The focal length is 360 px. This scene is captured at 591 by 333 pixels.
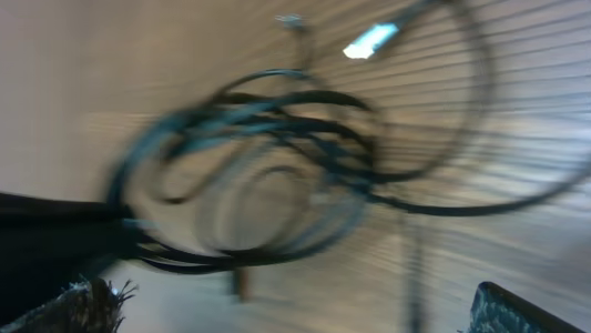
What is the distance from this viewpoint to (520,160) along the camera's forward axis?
0.641 ft

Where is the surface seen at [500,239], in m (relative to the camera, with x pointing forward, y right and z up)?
(0.201, 0.116, -0.041)

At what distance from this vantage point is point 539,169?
189mm

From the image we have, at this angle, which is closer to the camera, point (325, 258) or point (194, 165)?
point (325, 258)

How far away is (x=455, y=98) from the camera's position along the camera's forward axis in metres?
0.22

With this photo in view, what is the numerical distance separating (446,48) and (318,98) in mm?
108

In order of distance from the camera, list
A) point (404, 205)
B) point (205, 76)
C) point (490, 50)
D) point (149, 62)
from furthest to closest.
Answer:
point (149, 62), point (205, 76), point (404, 205), point (490, 50)

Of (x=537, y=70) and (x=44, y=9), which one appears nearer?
(x=537, y=70)

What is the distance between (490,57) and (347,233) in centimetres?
15.3

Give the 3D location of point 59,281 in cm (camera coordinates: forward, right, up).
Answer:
(15.0, -9.9, -4.8)

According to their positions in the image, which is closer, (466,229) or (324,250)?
(466,229)

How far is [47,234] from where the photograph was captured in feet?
0.46

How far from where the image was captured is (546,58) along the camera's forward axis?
0.19 m

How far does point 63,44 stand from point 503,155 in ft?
2.86

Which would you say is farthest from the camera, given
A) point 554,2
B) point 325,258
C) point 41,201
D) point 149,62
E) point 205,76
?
point 149,62

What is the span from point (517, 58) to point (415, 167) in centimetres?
8.5

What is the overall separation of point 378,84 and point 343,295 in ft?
0.53

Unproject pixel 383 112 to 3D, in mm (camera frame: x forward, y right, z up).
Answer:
(257, 63, 38)

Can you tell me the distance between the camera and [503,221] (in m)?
0.20

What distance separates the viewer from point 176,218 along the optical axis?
47.3 centimetres

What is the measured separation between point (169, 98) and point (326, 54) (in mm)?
282

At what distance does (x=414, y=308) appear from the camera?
237 mm

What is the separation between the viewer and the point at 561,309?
180 mm
